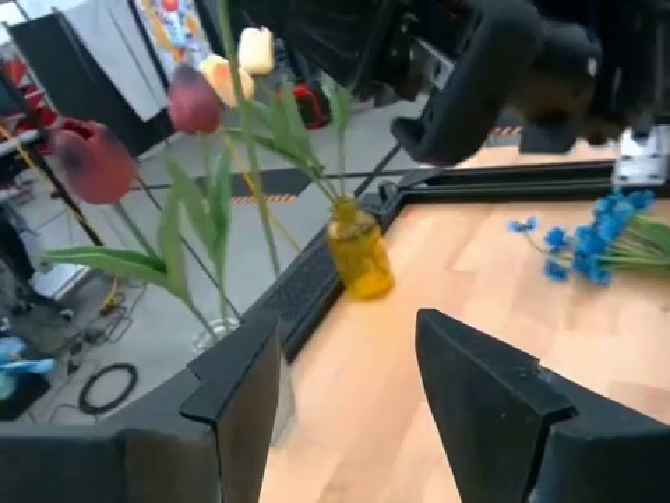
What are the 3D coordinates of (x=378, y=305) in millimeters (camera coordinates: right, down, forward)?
(52, 65, 551)

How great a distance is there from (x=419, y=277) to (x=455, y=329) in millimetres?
488

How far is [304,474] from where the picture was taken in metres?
0.393

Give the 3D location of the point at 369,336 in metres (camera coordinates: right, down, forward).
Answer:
(0.038, 0.095, 0.512)

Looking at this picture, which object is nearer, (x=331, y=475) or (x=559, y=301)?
(x=331, y=475)

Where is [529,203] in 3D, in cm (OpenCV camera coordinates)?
(26.5, -6.6, 63.1)

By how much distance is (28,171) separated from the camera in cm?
239.0

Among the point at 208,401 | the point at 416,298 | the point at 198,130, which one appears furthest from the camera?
the point at 416,298

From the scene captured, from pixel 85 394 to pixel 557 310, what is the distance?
6.871 ft

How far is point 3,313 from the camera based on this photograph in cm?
208.7

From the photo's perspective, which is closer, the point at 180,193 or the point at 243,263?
the point at 180,193

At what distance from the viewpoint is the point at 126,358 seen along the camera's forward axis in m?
2.096

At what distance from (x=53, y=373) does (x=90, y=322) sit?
38.8 centimetres

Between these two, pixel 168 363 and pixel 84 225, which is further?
pixel 84 225

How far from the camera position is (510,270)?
0.533 m

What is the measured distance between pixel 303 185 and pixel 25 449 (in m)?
3.214

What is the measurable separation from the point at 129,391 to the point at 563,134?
2.022 m

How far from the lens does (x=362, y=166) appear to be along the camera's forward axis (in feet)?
9.993

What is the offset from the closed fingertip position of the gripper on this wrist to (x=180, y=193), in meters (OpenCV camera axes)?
(-0.115, -0.062, 0.210)

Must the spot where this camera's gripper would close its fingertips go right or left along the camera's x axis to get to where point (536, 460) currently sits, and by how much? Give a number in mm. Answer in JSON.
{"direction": "right", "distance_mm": 23}

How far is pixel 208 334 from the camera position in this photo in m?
0.394

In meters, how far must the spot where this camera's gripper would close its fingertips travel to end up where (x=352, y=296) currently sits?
0.471

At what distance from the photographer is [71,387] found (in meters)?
2.040

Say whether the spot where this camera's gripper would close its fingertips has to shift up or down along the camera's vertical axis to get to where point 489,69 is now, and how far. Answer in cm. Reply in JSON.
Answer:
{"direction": "up", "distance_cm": 8.1}

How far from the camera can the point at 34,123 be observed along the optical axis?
235.0cm

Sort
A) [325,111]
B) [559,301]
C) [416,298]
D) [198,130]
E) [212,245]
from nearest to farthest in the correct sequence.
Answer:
[198,130]
[212,245]
[559,301]
[416,298]
[325,111]

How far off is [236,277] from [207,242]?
6.971 feet
